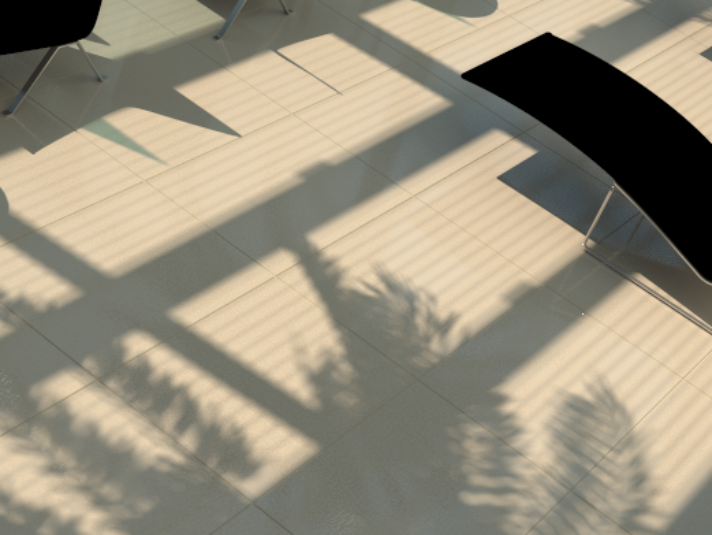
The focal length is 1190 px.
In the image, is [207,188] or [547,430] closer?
[547,430]

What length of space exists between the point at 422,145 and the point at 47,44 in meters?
2.03

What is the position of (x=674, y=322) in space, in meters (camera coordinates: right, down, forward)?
(1.58, 0.28, 6.16)

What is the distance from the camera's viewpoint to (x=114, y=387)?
15.4 feet

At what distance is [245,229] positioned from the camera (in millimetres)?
5759

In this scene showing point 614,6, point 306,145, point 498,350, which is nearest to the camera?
point 498,350

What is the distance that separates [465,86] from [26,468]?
4069 millimetres

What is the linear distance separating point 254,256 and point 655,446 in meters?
1.99

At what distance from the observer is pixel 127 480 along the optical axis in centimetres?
432

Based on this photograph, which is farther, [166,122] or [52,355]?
[166,122]

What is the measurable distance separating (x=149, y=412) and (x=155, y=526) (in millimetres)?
580

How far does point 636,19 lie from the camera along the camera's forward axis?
8.88m

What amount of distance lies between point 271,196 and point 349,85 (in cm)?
129

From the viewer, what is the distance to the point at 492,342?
5.61 m

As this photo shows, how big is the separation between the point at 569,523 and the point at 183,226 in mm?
2214

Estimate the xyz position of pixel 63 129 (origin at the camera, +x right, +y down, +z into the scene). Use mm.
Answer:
(-1401, -642, 5981)

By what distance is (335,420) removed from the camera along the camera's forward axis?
4.90 metres

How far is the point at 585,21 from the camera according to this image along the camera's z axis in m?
8.63

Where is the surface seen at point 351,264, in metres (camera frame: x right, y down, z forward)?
(-0.02, -0.01, 5.77)

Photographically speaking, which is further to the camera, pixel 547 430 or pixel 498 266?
pixel 498 266

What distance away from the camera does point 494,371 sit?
544cm

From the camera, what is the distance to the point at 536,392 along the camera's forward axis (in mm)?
5413

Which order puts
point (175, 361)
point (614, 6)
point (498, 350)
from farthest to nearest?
point (614, 6), point (498, 350), point (175, 361)
